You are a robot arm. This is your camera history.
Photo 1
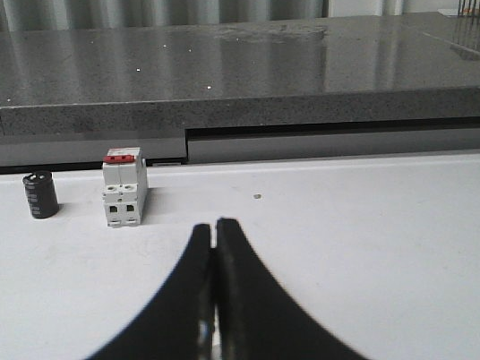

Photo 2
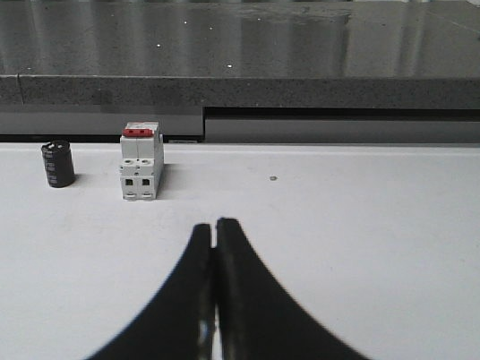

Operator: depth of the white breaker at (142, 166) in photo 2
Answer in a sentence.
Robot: The distance between the lens and the white breaker at (142, 166) in photo 2 is 0.452 metres.
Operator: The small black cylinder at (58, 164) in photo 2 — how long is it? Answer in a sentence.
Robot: Judging from the image, the small black cylinder at (58, 164) in photo 2 is about 0.054 metres long.
